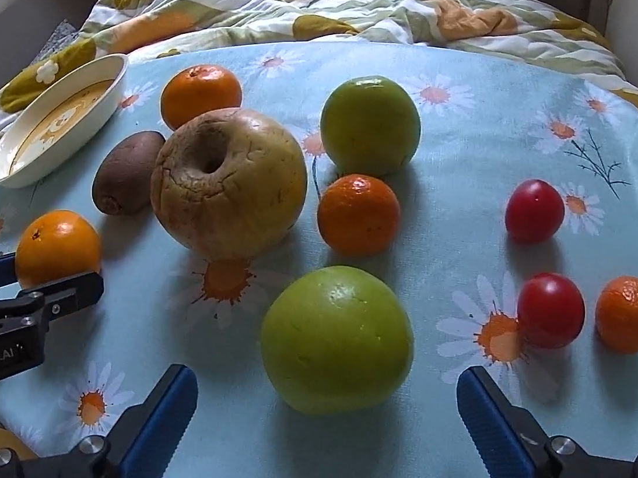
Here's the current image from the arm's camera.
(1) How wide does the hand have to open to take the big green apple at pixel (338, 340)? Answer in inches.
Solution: Around 1.9 in.
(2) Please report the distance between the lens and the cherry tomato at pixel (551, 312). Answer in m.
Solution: Around 0.123 m.
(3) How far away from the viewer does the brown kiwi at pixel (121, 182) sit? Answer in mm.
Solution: Around 184 mm.
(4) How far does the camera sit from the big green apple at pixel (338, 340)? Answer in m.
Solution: Around 0.104 m.
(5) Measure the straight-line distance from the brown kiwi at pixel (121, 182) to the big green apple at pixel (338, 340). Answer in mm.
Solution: Around 166 mm.
